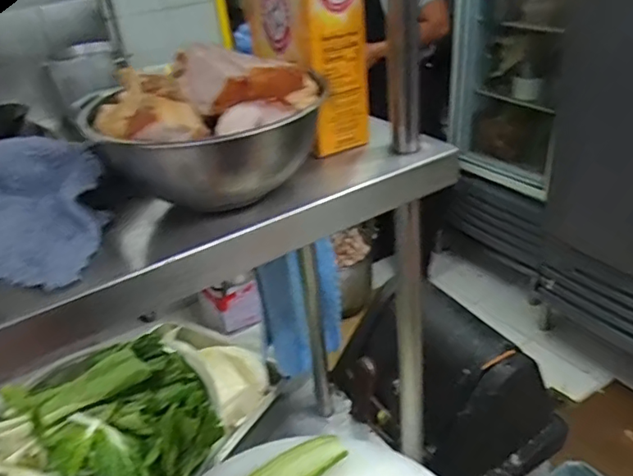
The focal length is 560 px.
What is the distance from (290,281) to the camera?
78.2 cm

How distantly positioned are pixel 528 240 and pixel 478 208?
271 millimetres

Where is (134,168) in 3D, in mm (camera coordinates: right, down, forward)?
(-119, -45, 367)

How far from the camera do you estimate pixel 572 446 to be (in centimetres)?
173.3

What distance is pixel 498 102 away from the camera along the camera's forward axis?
248.7 cm

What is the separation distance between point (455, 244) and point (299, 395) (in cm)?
183.5

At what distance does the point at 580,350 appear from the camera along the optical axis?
2266mm

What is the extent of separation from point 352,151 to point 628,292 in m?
1.547

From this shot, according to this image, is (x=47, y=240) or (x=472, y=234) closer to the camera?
(x=47, y=240)

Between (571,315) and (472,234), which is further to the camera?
(472,234)

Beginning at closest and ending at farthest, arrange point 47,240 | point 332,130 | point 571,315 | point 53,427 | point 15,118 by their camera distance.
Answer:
point 47,240, point 332,130, point 53,427, point 571,315, point 15,118

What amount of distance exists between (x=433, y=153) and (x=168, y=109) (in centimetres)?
22.6

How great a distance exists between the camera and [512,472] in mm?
971

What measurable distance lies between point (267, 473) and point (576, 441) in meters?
1.475

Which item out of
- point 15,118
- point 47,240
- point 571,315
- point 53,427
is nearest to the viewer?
point 47,240

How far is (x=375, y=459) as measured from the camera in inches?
24.89

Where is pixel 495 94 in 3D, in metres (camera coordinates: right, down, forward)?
(0.784, -0.626, 2.446)

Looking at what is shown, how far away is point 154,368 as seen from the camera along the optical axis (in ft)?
2.404

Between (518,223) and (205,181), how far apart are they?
7.192ft

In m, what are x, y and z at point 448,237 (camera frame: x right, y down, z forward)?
(0.624, -0.002, 2.633)

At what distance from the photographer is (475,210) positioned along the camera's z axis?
2.489 m

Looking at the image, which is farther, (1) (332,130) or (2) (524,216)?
(2) (524,216)

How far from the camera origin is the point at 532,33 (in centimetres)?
215.5
